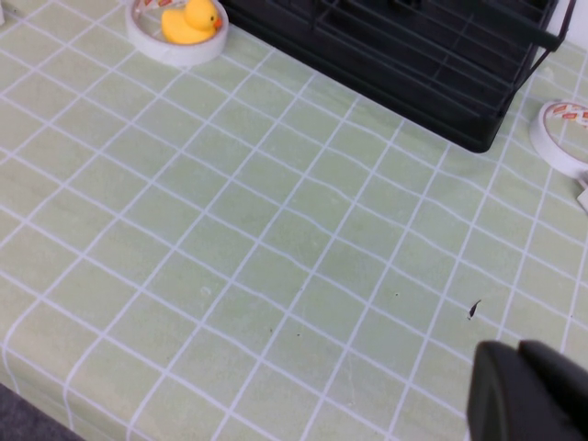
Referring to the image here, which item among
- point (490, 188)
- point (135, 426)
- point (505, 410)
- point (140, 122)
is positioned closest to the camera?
point (505, 410)

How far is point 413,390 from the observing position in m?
0.381

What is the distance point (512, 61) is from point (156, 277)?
1.335 ft

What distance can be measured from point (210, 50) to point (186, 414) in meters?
0.318

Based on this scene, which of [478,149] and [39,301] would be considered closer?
[39,301]

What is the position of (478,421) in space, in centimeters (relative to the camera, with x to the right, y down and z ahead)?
(3.7, 3.8, 11.3)

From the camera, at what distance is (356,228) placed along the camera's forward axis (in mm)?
444

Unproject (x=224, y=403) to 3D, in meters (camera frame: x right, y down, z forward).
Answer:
(-0.042, 0.107, 0.351)

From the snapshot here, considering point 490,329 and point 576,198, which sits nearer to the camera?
point 490,329

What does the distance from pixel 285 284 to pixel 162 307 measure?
8.8cm

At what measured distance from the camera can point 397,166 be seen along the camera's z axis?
0.489 meters

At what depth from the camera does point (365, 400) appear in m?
0.371

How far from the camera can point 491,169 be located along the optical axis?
510mm

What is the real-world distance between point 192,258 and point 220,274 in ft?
0.076

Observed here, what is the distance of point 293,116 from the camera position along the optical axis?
1.627 ft

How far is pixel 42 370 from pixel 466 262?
31.6 cm

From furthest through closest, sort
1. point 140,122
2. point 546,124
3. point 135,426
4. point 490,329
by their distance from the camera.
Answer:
point 546,124, point 140,122, point 490,329, point 135,426

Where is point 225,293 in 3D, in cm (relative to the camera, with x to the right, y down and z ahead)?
(-4.7, 4.3, 39.1)

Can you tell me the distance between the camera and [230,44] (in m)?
0.527

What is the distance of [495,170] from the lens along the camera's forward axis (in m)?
0.511

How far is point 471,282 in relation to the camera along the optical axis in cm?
43.9

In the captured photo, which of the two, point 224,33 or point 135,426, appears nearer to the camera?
point 135,426

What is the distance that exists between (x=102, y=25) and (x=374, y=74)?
0.251m
